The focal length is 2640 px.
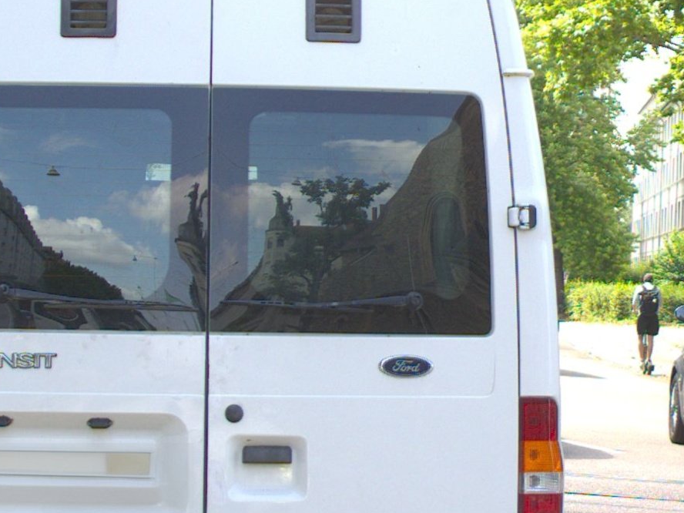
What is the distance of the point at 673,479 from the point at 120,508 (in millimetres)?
11727

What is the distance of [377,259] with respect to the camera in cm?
942

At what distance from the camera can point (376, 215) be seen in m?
9.39

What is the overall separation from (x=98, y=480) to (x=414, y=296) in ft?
8.86

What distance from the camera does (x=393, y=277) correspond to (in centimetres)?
939

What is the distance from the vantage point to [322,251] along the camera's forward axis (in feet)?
30.6

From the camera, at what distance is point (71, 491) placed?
268 inches

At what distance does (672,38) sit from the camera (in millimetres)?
60839

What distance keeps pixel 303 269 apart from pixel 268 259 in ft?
0.42

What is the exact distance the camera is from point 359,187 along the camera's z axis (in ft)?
30.7

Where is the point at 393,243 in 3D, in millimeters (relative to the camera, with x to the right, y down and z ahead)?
(186, -48, 9410)

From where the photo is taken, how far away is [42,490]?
675cm

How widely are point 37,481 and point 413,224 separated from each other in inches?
112

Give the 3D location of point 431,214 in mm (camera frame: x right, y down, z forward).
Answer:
(316, -146, 9315)

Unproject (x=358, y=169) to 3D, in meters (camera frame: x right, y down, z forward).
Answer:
(0.06, -0.31, 9.34)

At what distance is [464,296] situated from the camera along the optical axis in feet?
25.2
